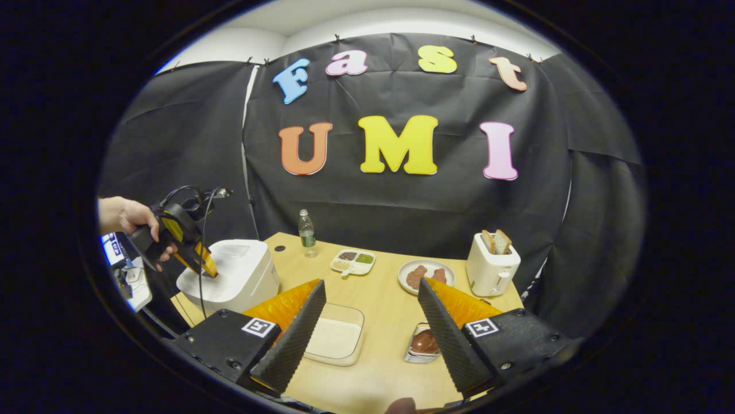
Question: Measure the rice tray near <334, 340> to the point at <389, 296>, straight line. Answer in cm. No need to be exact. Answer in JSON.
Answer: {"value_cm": 25}

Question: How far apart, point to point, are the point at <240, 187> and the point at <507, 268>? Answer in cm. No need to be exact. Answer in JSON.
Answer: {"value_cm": 146}

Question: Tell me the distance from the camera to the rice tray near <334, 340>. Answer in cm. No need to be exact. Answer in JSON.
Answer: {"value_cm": 33}

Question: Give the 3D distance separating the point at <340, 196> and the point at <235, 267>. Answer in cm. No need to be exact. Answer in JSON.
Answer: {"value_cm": 67}

